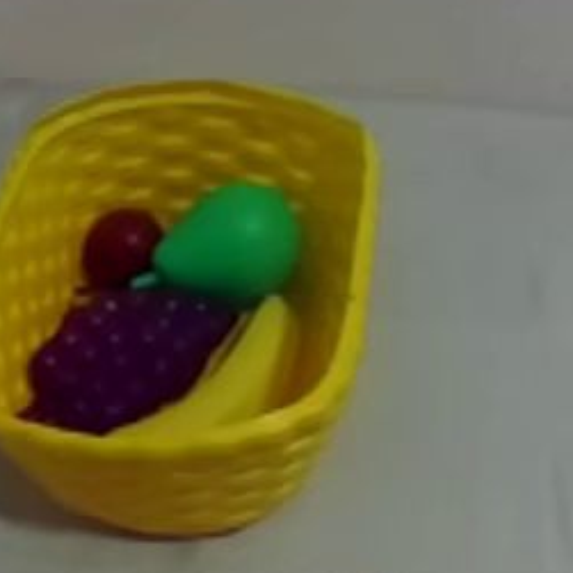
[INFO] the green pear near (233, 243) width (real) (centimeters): 6.8
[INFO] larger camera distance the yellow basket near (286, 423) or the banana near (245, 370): banana
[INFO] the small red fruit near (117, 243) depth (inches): 18.8
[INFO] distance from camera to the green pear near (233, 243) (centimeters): 45.5
